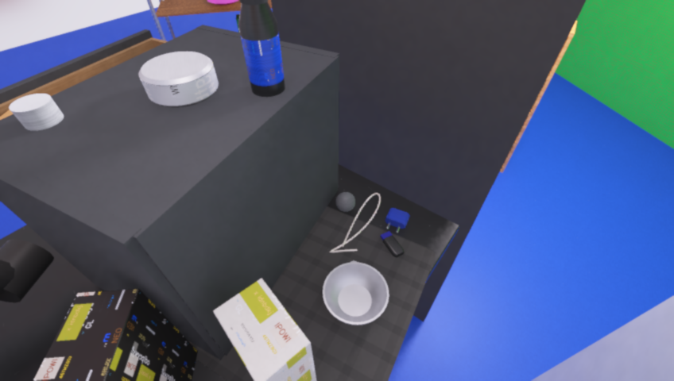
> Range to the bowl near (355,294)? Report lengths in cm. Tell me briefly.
Estimated at 52.9 cm.
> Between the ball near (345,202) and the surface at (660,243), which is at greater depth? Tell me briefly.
The surface at (660,243) is the farther one.
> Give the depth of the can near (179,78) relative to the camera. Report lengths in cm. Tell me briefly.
The can near (179,78) sits about 36.4 cm away.
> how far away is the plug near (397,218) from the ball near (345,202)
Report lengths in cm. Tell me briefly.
Roughly 10.5 cm in a straight line.
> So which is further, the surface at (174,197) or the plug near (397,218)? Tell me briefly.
I think the plug near (397,218).
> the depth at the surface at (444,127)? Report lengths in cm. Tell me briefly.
Somewhere near 77.0 cm.
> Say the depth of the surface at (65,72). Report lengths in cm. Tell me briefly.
It's about 50.6 cm away.
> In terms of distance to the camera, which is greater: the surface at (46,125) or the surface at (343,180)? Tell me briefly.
Farther: the surface at (343,180)
